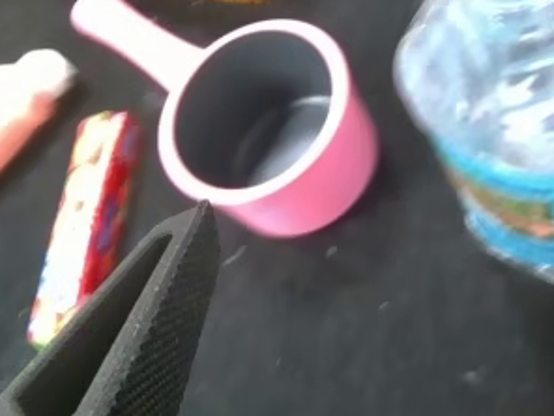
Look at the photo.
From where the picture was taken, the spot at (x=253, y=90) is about thirty-two centimetres away.
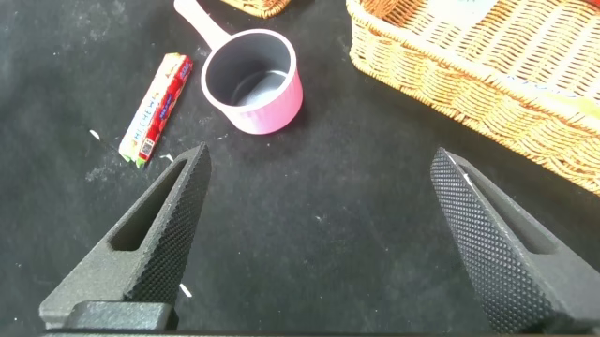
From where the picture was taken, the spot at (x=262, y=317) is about twenty-five centimetres away.
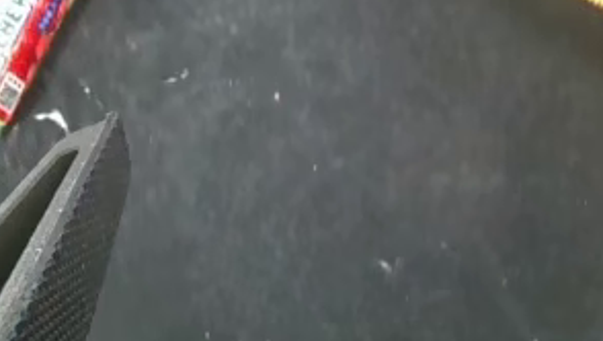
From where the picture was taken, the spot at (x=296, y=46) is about thirty centimetres away.
